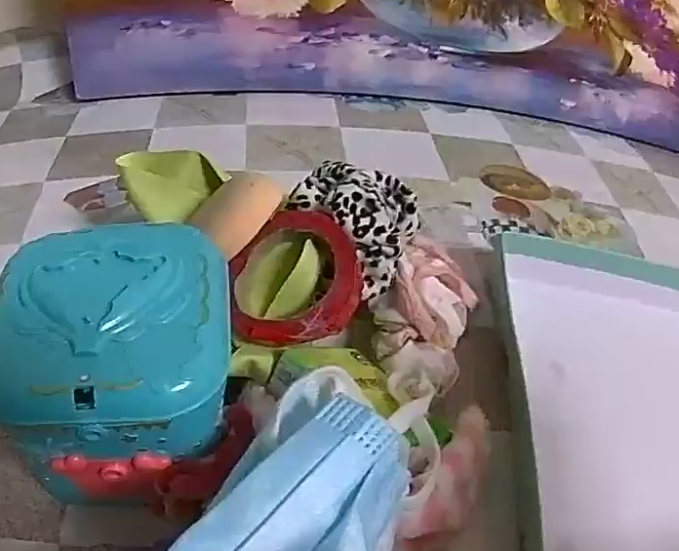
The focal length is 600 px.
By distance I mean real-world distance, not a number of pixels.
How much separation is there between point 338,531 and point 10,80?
19.74 inches

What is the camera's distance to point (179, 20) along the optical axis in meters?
0.434

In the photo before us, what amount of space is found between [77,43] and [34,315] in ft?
1.135

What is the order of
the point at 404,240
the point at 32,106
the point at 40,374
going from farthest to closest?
the point at 32,106, the point at 404,240, the point at 40,374

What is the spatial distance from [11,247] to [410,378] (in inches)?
9.55

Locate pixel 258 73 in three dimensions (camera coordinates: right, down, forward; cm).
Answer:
(-5.5, -16.3, 46.0)

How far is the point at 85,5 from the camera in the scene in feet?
1.365

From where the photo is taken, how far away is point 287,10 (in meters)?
0.439

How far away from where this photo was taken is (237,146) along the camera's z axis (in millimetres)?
405

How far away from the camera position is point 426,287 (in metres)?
0.276

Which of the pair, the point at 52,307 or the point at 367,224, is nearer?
the point at 52,307

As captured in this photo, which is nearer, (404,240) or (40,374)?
(40,374)

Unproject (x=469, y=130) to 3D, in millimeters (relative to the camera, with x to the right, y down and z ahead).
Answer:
(105, -116, 456)

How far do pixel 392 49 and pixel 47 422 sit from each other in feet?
1.319

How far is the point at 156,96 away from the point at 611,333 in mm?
370

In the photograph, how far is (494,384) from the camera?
282 millimetres

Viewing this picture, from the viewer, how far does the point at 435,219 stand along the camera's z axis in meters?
0.366

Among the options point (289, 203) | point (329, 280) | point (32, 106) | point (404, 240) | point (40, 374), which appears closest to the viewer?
point (40, 374)

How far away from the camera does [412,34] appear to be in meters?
0.455

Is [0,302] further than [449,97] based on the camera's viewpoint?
No

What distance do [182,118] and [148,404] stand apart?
1.047ft

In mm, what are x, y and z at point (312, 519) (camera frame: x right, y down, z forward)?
(-5, 63, 147)

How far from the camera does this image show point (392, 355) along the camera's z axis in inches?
10.12
